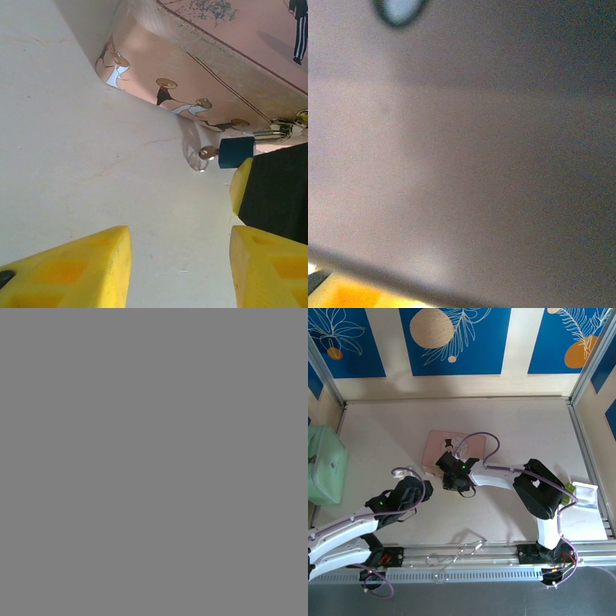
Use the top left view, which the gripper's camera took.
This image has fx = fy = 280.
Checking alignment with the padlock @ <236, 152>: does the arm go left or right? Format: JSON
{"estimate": "right"}
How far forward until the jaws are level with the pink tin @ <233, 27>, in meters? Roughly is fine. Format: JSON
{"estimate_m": 0.08}
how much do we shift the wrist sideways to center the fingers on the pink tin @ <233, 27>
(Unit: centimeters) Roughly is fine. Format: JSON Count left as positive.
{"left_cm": -3}
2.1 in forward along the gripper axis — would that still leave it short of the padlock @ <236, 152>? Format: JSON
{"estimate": true}
